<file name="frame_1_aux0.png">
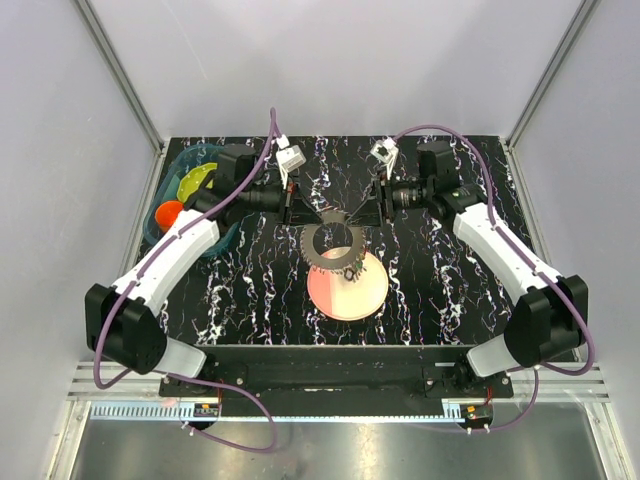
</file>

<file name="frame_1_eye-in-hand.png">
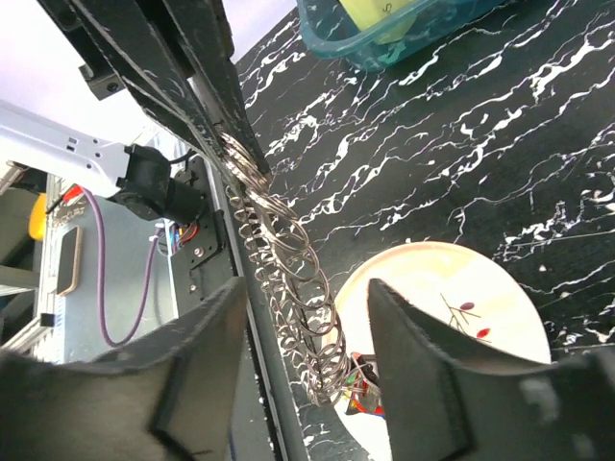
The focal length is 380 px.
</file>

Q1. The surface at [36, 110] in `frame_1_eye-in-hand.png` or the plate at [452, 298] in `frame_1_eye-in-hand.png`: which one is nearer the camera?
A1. plate at [452, 298] in `frame_1_eye-in-hand.png`

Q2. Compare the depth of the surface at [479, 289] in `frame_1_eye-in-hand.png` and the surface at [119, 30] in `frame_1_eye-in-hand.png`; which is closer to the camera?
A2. surface at [119, 30] in `frame_1_eye-in-hand.png`

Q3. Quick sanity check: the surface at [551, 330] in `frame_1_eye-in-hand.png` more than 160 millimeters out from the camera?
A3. Yep.

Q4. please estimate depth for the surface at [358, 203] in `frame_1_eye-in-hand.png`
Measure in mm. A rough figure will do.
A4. 449

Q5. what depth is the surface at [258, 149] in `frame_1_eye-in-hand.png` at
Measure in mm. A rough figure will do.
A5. 167

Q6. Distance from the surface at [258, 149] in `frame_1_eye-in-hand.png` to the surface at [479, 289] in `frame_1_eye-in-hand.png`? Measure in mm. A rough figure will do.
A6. 260

